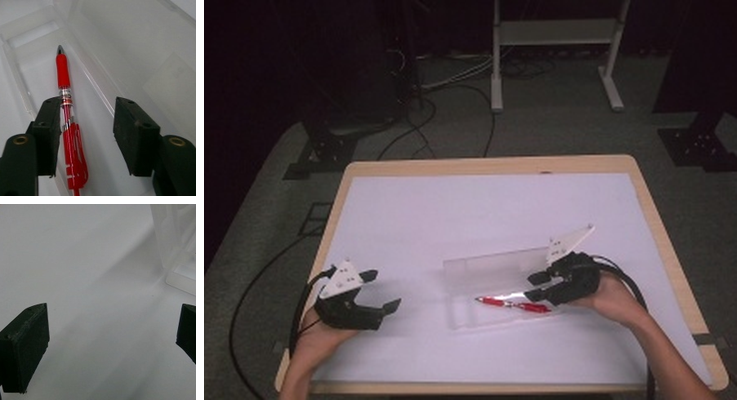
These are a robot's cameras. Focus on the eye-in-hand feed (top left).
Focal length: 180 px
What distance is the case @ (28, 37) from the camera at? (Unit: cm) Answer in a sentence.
The z-distance from the camera to the case @ (28, 37) is 20.5 cm.
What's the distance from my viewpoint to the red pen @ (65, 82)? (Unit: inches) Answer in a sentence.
The range from the camera to the red pen @ (65, 82) is 6.5 in.
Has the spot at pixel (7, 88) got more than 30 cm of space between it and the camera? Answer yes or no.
No.
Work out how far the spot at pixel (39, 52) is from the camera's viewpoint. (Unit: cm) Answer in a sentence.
Along the camera's viewing axis, the spot at pixel (39, 52) is 19.3 cm out.
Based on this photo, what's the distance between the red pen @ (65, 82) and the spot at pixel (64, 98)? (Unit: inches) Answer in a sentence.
A string stretched from the red pen @ (65, 82) to the spot at pixel (64, 98) would measure 0.7 in.
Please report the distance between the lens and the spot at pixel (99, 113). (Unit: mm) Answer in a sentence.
The spot at pixel (99, 113) sits 162 mm from the camera.
